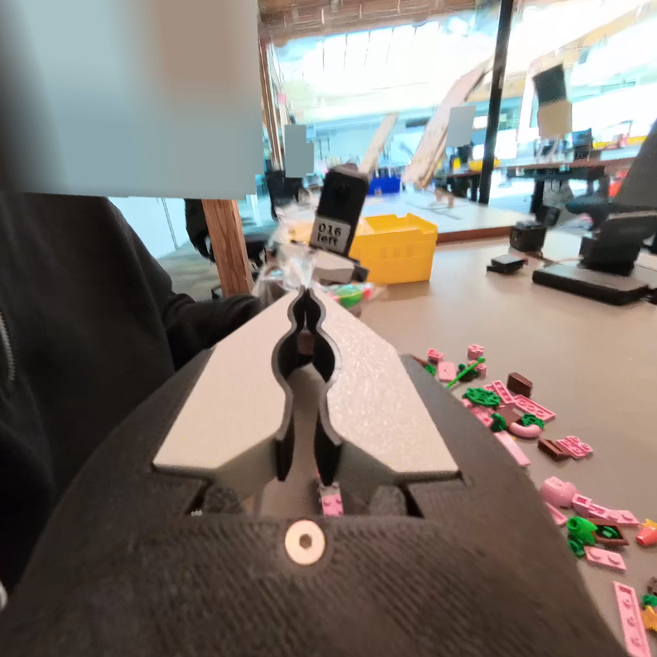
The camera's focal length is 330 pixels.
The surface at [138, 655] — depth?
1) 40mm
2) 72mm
1
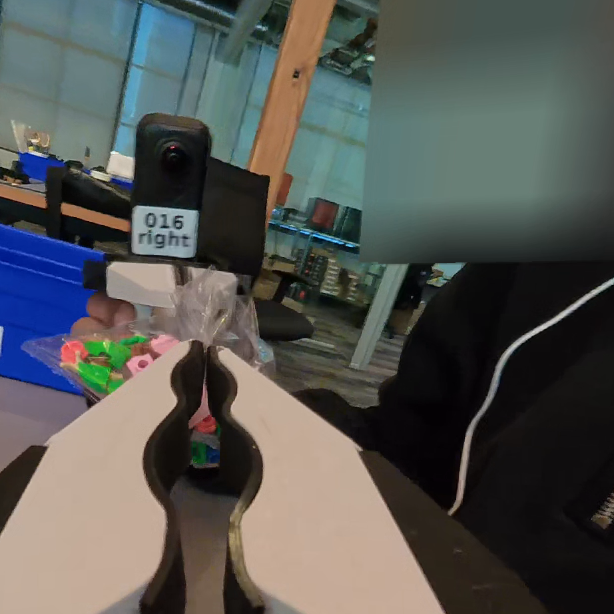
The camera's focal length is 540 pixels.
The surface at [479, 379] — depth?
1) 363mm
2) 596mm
1
